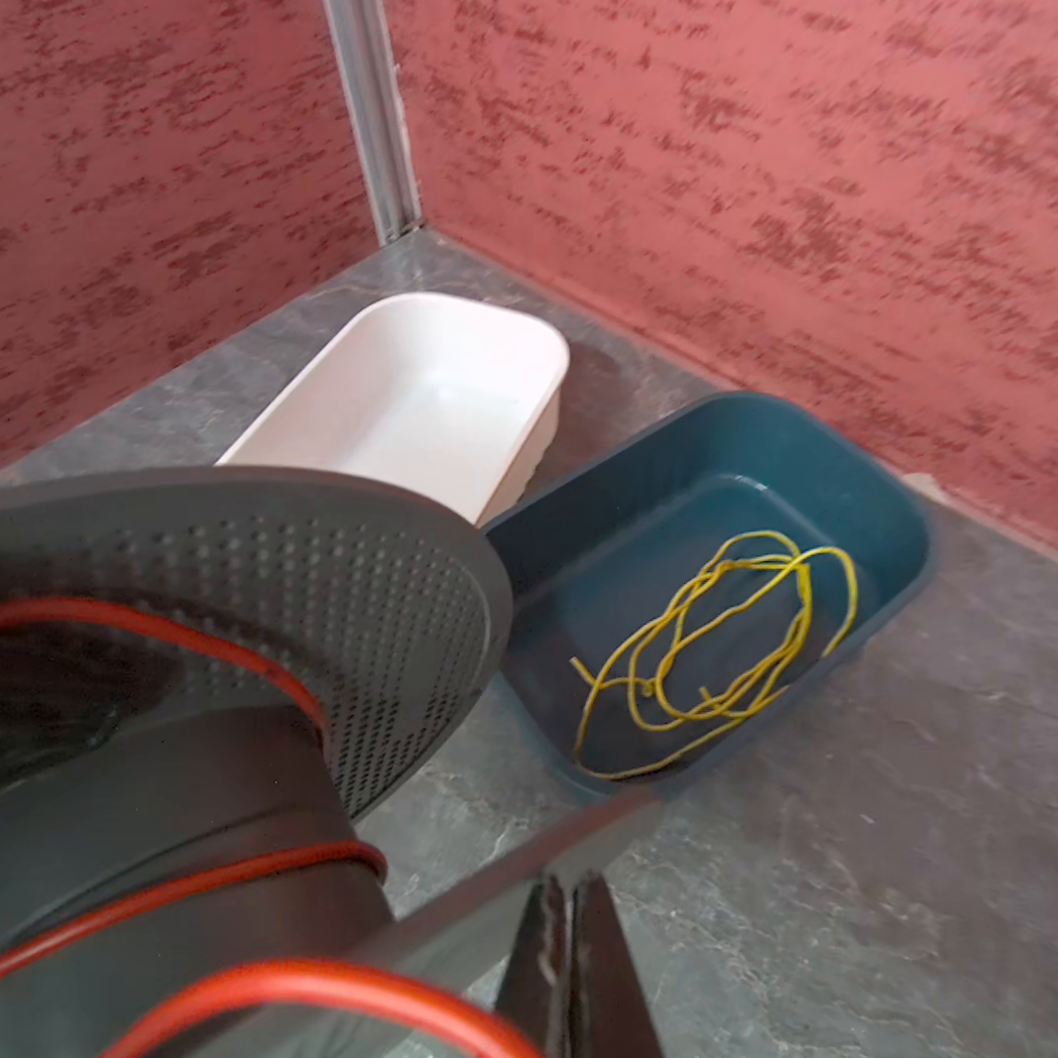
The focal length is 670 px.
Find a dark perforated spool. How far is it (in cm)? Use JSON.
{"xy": [321, 567], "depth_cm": 12.3}
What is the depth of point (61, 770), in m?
0.12
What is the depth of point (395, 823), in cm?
33.9
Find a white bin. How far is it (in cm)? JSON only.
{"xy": [420, 402], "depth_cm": 51.8}
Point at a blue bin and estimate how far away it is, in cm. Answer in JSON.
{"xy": [738, 464], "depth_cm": 44.7}
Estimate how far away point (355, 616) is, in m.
0.14
